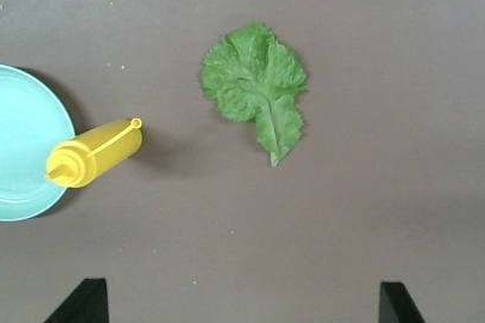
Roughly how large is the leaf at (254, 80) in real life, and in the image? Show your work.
Physical size ≈ 14.0 cm
Opposite edges: (218, 44), (301, 127)
Size in pixels = √((301 - 218)² + (127 - 44)²) = 117 px
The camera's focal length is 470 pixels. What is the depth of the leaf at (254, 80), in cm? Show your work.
Distance = focal length × physical size / size in pixels = 470 × 14.0 / 117 = 56.2 cm
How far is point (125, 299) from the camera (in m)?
0.62
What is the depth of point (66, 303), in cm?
13.1
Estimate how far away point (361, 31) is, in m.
0.55
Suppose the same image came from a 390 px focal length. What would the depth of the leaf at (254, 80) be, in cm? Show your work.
Distance = focal length × physical size / size in pixels = 390 × 14.0 / 117 = 46.7 cm
